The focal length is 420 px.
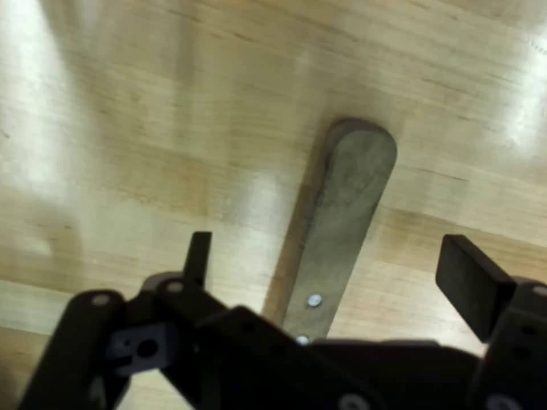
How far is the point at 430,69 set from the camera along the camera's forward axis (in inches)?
6.48

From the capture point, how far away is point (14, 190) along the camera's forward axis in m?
0.162

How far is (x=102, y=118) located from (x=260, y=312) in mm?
113

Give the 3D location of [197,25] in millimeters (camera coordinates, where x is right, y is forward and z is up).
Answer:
(-27, 147, 64)

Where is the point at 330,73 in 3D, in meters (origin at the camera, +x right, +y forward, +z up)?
(0.022, 0.160, 0.050)

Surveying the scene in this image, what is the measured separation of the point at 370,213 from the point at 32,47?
141mm

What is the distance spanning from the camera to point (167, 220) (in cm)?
17.6

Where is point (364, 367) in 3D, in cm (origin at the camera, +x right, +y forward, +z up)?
(1.9, 8.9, -3.4)

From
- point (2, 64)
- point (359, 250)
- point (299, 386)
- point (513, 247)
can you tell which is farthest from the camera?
point (513, 247)

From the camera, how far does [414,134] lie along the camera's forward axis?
6.85 inches

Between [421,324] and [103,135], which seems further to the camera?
[421,324]

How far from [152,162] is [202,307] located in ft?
0.262

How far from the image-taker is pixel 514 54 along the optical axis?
0.547 ft

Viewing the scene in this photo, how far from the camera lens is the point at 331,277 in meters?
0.181

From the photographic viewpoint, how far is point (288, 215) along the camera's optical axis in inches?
7.18

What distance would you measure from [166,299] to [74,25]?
0.336 feet

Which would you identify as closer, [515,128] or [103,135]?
[103,135]

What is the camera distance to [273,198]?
17.8 cm

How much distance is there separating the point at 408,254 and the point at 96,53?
15.6 centimetres

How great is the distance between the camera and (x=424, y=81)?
166mm

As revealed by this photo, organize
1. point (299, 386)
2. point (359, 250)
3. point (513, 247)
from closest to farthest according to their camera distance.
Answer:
point (299, 386)
point (359, 250)
point (513, 247)

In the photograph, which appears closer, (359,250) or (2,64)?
(2,64)

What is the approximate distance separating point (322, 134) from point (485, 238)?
9.4cm
